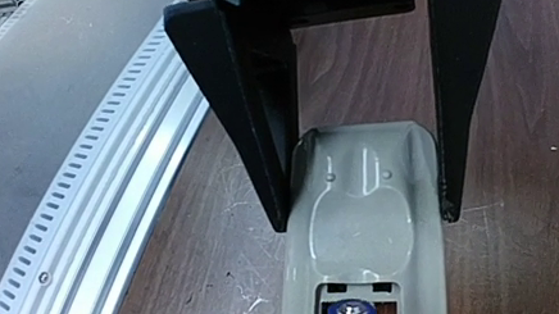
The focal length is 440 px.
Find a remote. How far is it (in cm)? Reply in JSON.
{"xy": [362, 227], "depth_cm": 12.1}
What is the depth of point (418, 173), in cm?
12.9
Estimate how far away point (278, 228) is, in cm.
13.6
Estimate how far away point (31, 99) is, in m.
0.420
